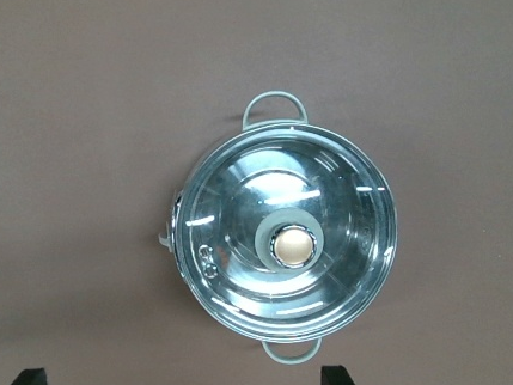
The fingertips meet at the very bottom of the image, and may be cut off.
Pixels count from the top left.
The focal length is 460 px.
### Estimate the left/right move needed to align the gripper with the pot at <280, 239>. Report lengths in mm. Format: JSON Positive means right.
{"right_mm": 76}

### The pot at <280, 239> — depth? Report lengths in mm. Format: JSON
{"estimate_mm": 447}

